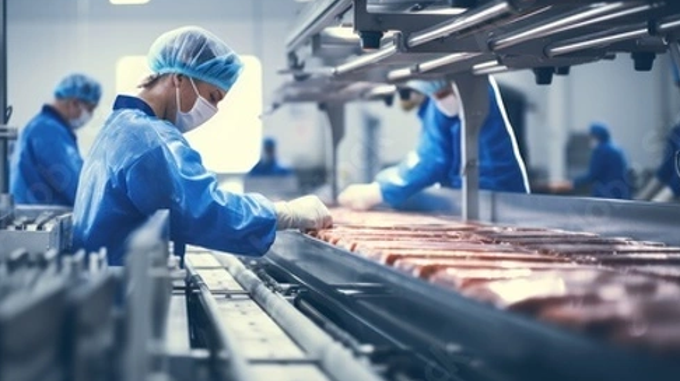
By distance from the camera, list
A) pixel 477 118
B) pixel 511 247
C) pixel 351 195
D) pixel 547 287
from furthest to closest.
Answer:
pixel 351 195 > pixel 477 118 > pixel 511 247 > pixel 547 287

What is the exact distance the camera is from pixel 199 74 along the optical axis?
2848 mm

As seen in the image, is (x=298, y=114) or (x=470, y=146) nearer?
(x=470, y=146)

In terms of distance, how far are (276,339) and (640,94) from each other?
30.2 feet

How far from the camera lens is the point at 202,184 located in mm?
2553

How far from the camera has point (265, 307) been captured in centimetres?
234

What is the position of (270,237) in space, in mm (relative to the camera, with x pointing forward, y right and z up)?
(2720, -212, -143)

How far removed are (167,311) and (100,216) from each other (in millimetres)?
779

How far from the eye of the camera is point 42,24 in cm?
961

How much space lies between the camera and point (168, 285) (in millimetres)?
1871

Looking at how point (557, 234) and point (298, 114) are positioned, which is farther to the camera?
point (298, 114)

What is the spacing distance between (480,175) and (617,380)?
11.2ft

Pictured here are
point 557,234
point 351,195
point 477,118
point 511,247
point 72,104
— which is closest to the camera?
point 511,247

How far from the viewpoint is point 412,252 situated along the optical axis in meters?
2.06

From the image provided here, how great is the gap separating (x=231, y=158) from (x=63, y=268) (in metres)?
7.68

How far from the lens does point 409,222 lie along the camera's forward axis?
3.31m

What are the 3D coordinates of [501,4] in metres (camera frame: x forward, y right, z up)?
(1.89, 0.34, 0.39)

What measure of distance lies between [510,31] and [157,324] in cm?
162

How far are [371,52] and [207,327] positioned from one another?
1553 millimetres

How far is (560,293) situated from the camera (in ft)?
4.78

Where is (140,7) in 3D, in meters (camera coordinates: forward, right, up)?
(9.61, -2.16, 1.98)

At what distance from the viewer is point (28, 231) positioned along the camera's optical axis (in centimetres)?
253

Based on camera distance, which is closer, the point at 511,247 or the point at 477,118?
the point at 511,247
